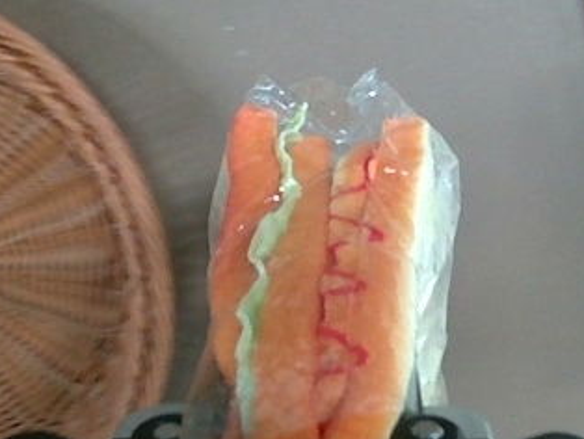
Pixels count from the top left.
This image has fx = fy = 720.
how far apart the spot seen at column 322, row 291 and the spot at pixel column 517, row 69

about 25.6 cm

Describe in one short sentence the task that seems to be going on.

The gripper seems to be moving a plastic-wrapped sandwich near a wicker basket.

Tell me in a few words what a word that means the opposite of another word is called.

An antonym

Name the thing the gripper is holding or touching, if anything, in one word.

Sandwich

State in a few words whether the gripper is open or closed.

Partly open, around an object

